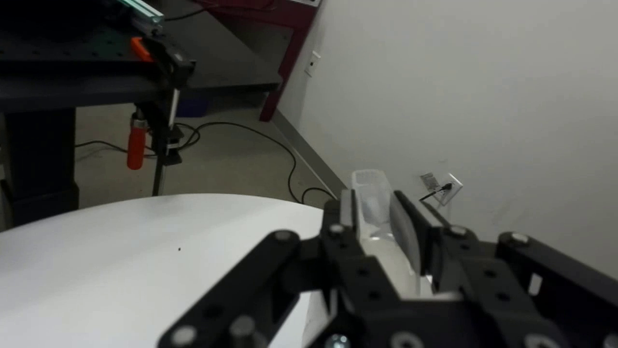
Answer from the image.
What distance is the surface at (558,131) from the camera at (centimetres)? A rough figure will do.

roughly 102 cm

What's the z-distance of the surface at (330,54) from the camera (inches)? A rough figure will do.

roughly 60 in

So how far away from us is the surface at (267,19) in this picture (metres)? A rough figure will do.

roughly 1.31 m

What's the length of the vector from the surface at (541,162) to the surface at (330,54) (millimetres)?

roughly 896 mm

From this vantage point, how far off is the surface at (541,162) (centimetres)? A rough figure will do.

roughly 107 cm

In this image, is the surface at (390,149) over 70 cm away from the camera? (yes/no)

yes

